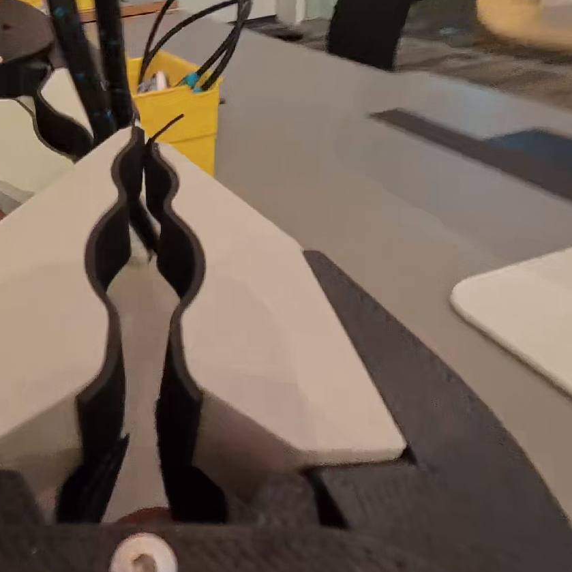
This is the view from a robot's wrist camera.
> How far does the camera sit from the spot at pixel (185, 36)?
Depth: 127.4 centimeters.
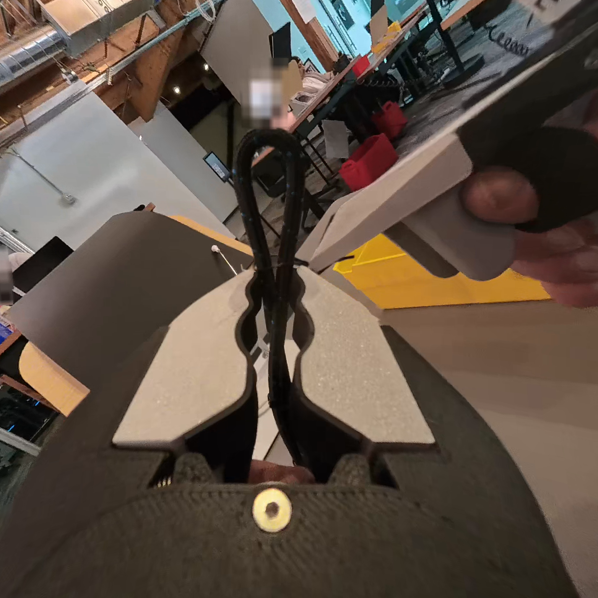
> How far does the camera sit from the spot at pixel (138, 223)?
Depth: 54.8 centimeters.
